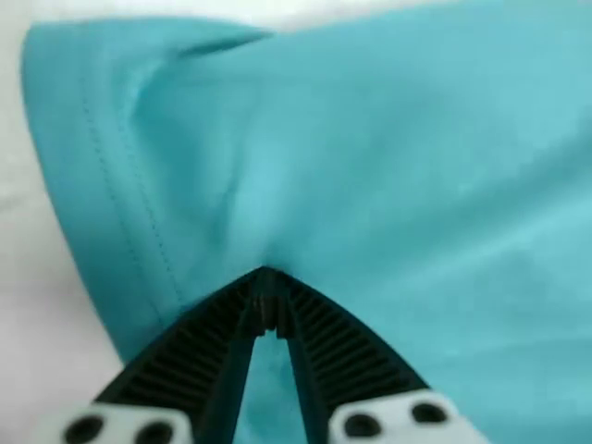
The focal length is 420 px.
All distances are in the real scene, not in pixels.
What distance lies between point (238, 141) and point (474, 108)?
0.214ft

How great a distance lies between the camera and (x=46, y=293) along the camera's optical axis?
0.428ft

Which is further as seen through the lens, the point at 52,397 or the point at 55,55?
the point at 52,397

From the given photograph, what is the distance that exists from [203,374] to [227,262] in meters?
0.04

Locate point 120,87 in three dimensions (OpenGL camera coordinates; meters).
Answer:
(-0.045, 0.034, -0.108)

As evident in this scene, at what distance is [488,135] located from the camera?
0.383 feet

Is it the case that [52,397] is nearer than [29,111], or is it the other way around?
[29,111]

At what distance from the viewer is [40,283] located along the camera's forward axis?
0.425ft

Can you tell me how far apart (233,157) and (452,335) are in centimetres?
9.0

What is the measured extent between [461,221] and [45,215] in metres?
0.12

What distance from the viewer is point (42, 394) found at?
0.472ft

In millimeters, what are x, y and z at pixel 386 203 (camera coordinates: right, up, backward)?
(26, 5, -122)

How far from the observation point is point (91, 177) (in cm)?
11.6

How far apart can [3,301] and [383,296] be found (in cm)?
12.0

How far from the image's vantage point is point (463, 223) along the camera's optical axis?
0.409 ft

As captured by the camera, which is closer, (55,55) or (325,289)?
(55,55)

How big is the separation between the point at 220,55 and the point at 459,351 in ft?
0.38

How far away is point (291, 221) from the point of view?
0.12 metres

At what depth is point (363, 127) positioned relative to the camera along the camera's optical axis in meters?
0.12

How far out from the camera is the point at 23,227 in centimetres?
12.3

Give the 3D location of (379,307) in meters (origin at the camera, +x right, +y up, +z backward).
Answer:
(0.026, -0.028, -0.132)
